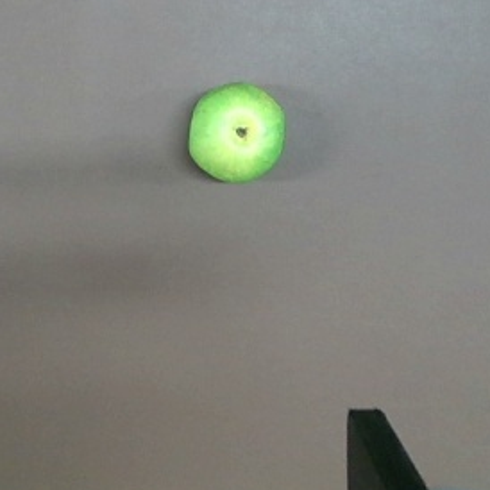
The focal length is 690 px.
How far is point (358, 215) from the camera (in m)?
0.59
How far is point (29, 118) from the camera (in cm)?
59.8
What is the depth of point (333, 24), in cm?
57.1
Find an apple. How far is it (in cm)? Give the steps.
Location: (240, 120)
Opposite edges: (236, 83), (236, 181)
Size in pixels = 181 − 83 = 98 px
Real size ≈ 7.6 cm
Depth = focal length × real size / size in pixels = 690 × 7.6 / 98 = 53.5 cm
